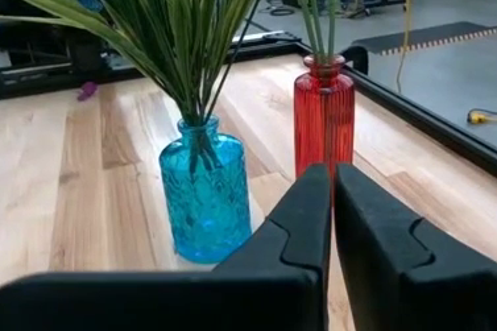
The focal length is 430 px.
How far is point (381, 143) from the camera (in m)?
0.491
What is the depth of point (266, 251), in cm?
6.3
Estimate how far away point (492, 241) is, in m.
0.340
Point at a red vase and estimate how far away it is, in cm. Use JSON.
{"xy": [323, 121], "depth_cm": 35.9}
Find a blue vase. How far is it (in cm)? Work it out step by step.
Pixel: (204, 194)
Edges: (164, 196), (247, 185)
Apparent size = sqrt((247 - 164)^2 + (196 - 185)^2) = 84 px
Physical size: about 6.2 cm
Distance = focal length * physical size / apparent size = 430 * 6.2 / 84 = 31.7 cm
